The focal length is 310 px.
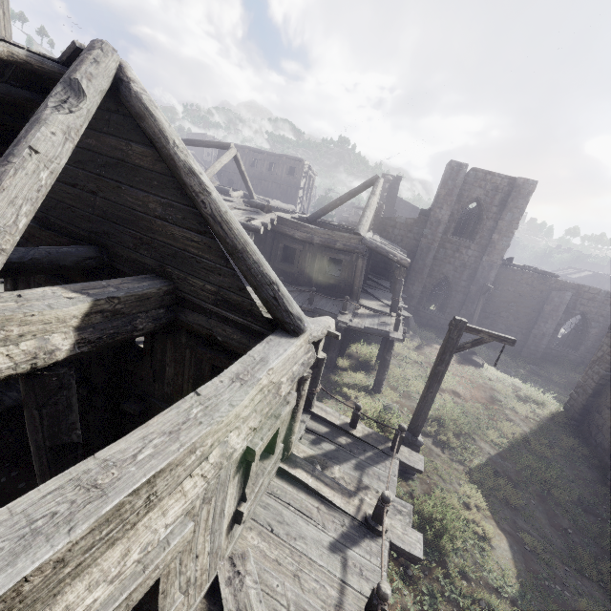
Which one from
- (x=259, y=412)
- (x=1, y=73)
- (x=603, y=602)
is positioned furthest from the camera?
(x=603, y=602)

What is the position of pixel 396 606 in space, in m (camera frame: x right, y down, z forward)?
(1.70, 5.61, 5.69)

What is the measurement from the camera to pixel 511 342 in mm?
7551

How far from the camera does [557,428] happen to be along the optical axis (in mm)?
13508

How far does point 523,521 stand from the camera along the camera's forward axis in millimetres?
9102

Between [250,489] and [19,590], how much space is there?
3314 mm

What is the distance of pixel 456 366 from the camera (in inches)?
678

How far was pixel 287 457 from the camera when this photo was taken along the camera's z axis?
6.13m

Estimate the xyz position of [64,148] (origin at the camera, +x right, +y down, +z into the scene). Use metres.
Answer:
(-2.95, -1.92, 3.74)

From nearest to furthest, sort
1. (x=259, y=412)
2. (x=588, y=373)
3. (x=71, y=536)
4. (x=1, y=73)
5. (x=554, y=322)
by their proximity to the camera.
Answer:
(x=71, y=536), (x=259, y=412), (x=1, y=73), (x=588, y=373), (x=554, y=322)

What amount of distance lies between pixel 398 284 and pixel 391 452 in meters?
8.56

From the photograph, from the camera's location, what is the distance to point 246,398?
10.5ft

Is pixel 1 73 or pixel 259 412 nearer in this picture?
pixel 259 412

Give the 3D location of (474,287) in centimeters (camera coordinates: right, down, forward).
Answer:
(1297, -135, 2339)

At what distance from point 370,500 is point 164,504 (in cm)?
522

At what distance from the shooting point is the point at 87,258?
543 centimetres

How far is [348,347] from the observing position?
16875mm

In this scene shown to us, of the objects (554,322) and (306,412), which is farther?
(554,322)

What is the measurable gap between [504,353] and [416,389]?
43.2 ft

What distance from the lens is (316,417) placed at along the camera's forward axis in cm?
804

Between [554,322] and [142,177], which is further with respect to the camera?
[554,322]

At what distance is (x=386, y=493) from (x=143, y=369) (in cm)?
527

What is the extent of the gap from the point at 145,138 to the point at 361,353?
13.8 metres
